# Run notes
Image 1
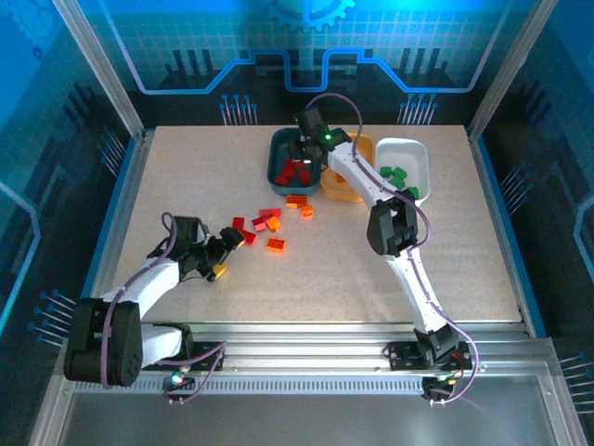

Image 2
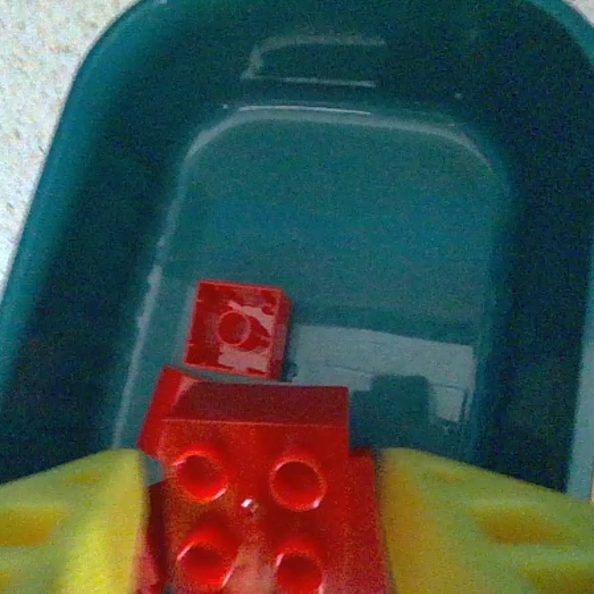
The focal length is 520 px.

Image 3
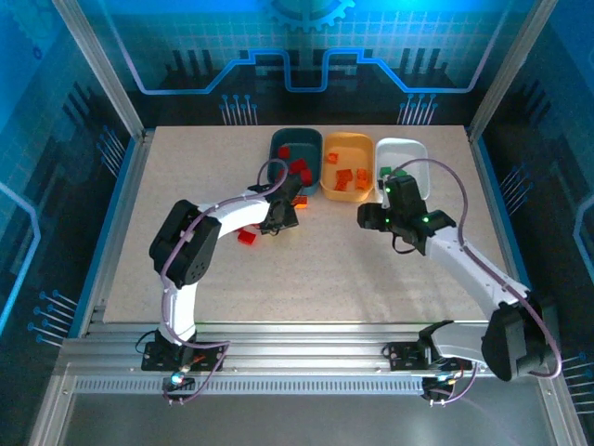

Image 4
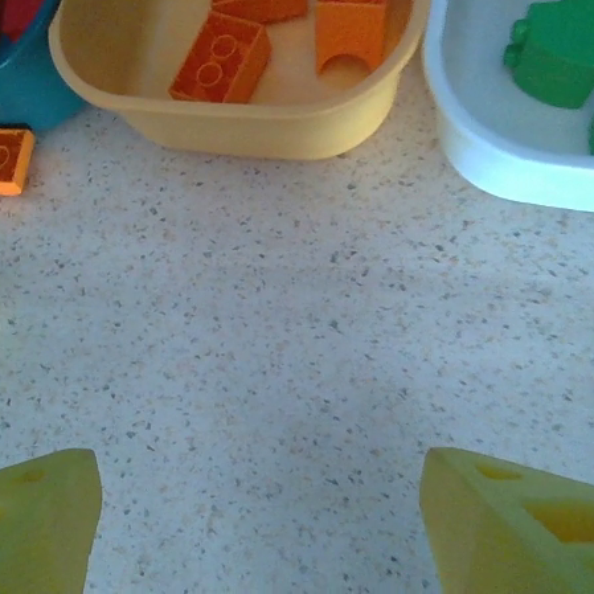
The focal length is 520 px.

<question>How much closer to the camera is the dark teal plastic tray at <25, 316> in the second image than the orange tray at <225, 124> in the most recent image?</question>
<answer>4.8 cm.</answer>
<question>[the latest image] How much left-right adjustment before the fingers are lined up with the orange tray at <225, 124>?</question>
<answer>1.3 cm left.</answer>
